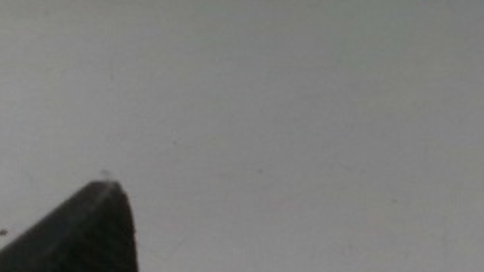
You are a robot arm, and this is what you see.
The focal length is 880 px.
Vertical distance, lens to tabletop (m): 0.239
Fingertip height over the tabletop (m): 0.148
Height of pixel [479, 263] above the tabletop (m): 0.000
